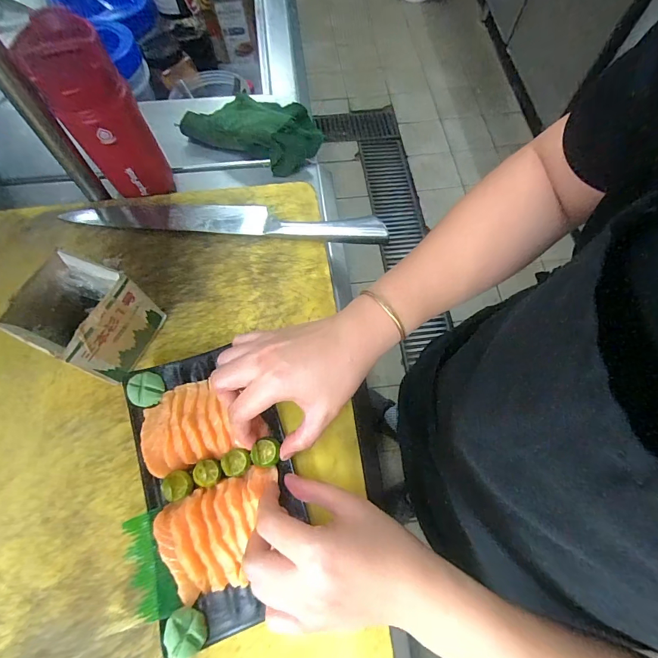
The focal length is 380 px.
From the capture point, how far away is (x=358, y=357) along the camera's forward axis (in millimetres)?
284

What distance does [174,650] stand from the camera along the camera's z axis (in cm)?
25.3

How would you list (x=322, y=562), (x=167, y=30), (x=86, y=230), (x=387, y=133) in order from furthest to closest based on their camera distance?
(x=387, y=133) > (x=167, y=30) > (x=86, y=230) > (x=322, y=562)

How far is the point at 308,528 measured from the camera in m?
0.239

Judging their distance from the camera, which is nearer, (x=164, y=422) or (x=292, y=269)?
(x=164, y=422)

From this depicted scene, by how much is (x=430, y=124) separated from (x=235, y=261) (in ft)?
5.711

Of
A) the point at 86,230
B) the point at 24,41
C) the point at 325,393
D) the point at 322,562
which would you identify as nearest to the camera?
the point at 322,562

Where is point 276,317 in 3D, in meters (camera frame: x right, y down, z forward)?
(-0.054, -0.012, 0.392)

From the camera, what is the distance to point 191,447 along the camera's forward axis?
1.022 feet

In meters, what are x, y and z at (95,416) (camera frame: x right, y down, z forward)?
(-0.217, 0.082, 0.350)

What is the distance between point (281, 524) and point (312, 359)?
11.1cm

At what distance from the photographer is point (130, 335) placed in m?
0.339

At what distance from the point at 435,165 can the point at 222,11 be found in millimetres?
1053

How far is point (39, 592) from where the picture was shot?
296 mm

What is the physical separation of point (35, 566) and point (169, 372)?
181 mm

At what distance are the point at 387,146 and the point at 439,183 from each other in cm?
33.2

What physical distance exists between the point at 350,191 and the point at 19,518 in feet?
4.771

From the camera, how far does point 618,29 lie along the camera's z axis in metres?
0.998

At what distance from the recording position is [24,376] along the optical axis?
0.365m

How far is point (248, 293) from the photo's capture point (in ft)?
1.315

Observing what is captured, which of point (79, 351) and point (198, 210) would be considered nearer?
point (79, 351)

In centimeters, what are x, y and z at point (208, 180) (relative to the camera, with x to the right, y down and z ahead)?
(-15.8, -19.5, 49.3)

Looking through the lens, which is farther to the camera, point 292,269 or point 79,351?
point 292,269
